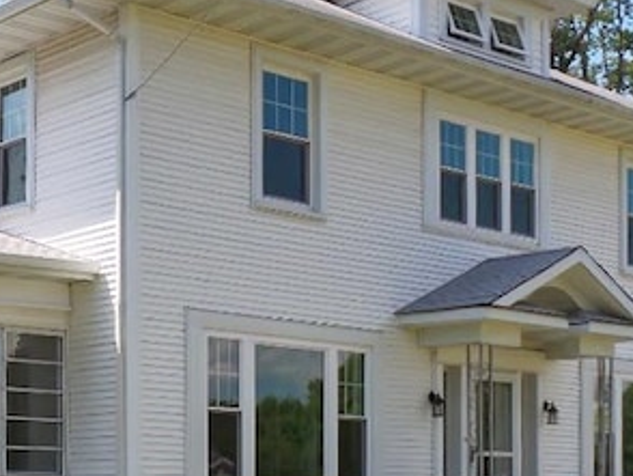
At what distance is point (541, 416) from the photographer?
19.1 meters

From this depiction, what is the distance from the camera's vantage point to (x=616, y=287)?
18.3m

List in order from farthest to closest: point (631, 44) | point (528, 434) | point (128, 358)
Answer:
point (631, 44) > point (528, 434) > point (128, 358)

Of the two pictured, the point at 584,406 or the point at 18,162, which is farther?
the point at 584,406

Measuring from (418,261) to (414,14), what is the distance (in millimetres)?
3112

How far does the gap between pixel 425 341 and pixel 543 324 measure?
4.33 feet

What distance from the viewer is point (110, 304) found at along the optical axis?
1459 centimetres

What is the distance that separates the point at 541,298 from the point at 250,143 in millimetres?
4116

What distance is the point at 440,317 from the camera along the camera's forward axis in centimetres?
1679

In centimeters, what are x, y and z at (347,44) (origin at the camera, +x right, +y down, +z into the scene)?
(32, -205, 1634)

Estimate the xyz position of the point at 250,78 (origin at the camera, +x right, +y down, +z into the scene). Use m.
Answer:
(-0.68, -1.65, 15.85)

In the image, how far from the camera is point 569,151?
19961 millimetres

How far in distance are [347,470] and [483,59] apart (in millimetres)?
5541

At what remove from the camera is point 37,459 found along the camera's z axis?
14.8m

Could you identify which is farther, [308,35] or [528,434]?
[528,434]

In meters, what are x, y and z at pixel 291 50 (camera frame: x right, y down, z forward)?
(-0.27, -1.99, 16.29)

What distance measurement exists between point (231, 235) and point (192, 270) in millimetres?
654

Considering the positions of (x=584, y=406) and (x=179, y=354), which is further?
(x=584, y=406)

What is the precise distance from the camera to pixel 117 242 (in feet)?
47.9

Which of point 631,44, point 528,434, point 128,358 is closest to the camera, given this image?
point 128,358

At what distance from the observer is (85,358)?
14.8 m

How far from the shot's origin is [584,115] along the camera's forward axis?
19.5m

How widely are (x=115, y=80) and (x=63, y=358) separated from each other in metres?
2.80
